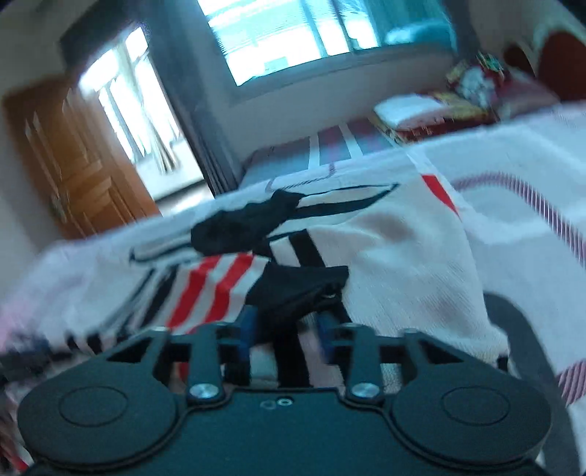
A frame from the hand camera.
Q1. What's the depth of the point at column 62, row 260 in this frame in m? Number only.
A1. 0.55

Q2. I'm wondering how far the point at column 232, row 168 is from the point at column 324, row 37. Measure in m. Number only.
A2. 1.14

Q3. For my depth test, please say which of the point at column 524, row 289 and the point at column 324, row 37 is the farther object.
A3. point at column 324, row 37

